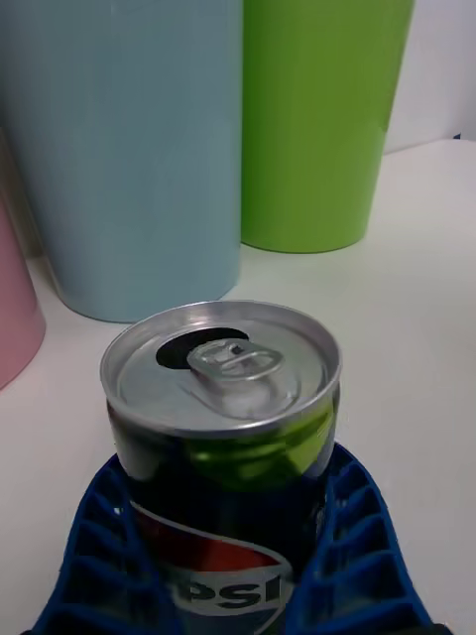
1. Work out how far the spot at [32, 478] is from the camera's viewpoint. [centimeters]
17.8 cm
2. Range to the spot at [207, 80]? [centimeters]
20.5 cm
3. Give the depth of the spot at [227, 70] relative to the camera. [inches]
8.5 in
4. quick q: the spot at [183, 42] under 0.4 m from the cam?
yes
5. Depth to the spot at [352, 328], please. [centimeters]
26.3 cm
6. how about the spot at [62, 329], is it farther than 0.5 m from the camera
no
